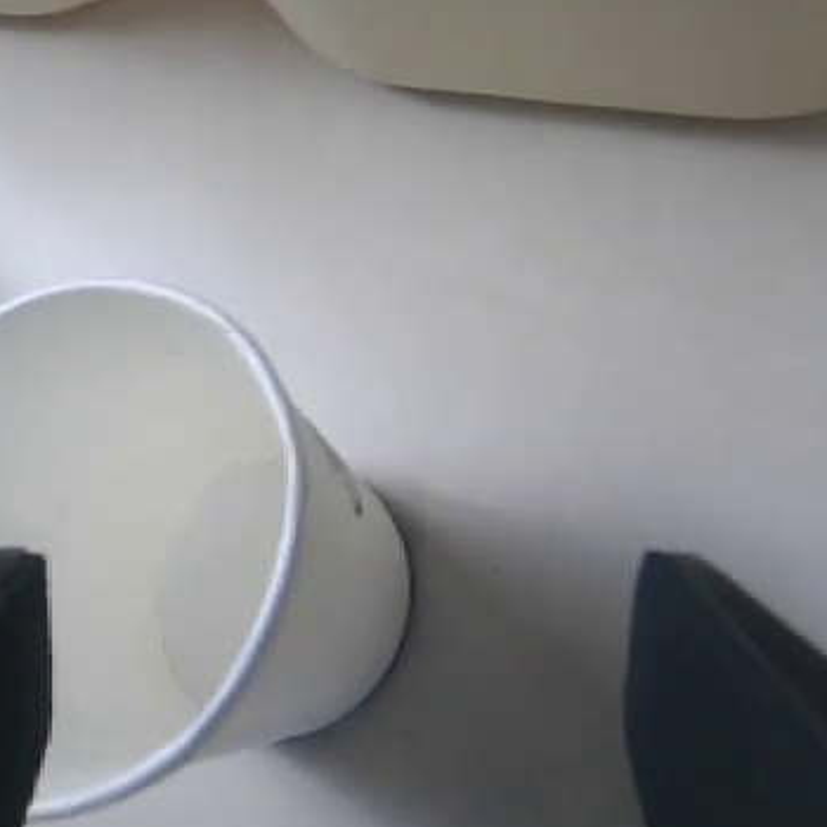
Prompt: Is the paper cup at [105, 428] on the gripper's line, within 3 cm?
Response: No

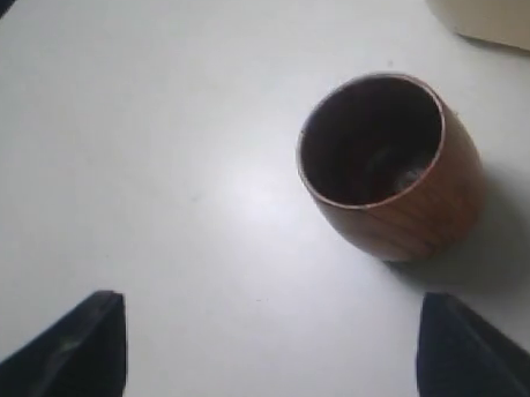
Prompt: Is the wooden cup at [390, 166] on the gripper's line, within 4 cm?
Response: No

